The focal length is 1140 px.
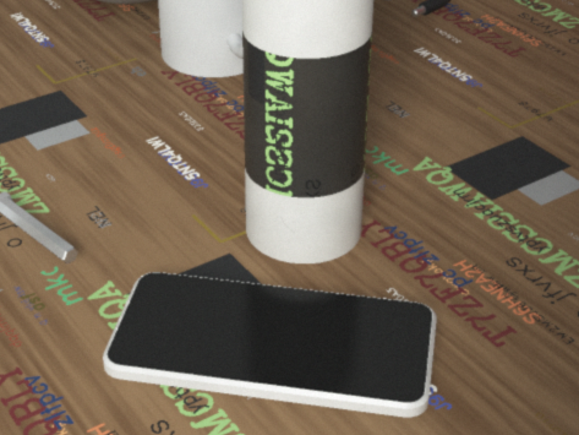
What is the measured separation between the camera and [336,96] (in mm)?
517

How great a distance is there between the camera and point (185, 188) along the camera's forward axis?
62.3cm

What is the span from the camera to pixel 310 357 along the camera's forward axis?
19.79 inches

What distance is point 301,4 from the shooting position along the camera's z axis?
1.601ft

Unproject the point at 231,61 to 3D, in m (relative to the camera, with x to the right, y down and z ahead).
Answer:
(-0.037, -0.099, 0.721)

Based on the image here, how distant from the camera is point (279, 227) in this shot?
1.836 ft

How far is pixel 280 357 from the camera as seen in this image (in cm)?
50.2

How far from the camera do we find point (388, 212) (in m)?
0.606

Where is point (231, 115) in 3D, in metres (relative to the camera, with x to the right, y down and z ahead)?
(-0.035, -0.061, 0.686)

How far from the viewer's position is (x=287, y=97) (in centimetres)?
51.5

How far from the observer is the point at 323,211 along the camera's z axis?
0.552 metres

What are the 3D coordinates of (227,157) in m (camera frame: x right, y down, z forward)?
(-0.036, -0.034, 0.648)
